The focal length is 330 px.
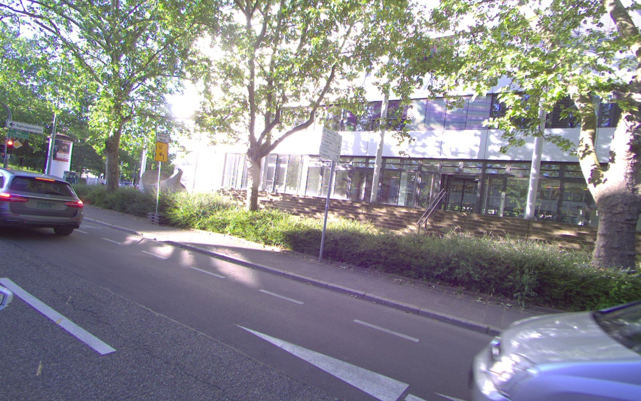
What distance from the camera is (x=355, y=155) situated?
77.0 ft

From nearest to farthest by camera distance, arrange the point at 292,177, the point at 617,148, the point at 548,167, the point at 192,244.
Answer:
the point at 617,148, the point at 192,244, the point at 548,167, the point at 292,177

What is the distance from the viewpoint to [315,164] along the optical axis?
26.4 metres

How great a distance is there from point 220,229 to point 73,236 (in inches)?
171

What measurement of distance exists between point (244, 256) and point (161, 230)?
15.4 ft

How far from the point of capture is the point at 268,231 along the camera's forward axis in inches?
429

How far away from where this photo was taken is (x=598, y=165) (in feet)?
24.0

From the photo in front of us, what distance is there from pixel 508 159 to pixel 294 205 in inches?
485

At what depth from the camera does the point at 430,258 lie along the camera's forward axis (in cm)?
821

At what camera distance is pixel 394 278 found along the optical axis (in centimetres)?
828

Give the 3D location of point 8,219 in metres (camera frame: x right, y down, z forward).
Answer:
(-6.56, 0.19, 6.91)

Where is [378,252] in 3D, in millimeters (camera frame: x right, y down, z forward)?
(1503, 1093, 8778)

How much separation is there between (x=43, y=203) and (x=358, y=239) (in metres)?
7.69

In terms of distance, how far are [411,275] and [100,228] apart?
10.3 metres

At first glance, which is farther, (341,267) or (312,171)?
(312,171)

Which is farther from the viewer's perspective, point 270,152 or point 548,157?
point 548,157

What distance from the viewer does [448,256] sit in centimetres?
779

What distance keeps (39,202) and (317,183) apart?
20399 mm

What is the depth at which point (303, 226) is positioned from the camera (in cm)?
1042

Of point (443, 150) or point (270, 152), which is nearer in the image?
point (270, 152)

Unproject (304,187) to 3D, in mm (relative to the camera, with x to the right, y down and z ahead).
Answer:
(-1406, -1707, 26808)

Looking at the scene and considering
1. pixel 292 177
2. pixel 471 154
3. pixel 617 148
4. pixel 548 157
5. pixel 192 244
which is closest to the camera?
pixel 617 148

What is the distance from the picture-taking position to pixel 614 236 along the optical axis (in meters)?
6.65
